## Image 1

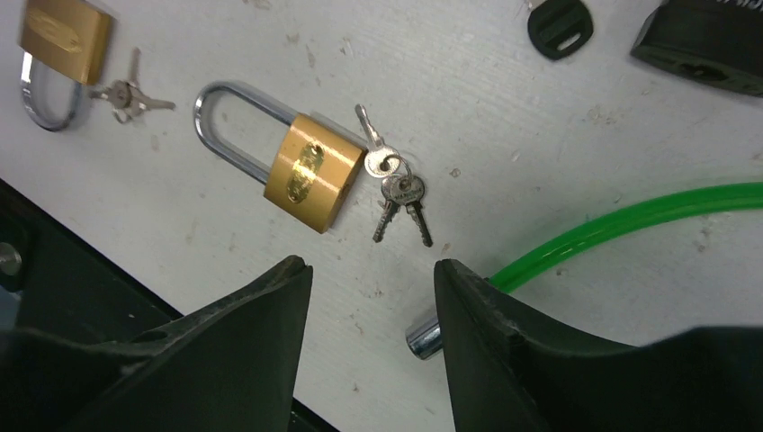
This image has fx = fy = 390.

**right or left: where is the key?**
right

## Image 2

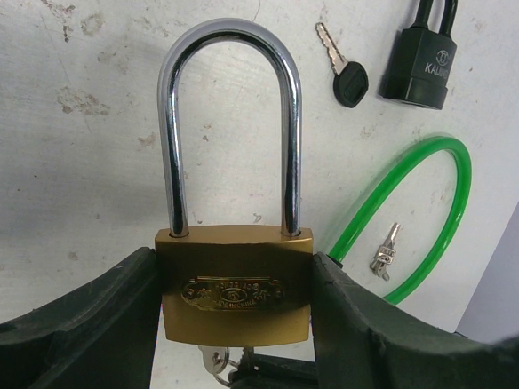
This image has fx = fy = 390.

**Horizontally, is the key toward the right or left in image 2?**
right

